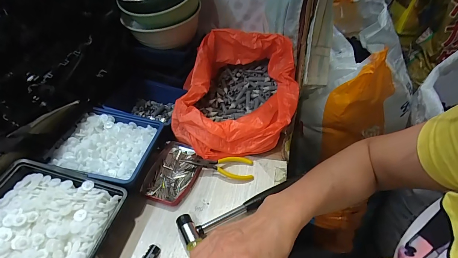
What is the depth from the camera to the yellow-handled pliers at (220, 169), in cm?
46.4
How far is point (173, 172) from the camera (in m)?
0.456
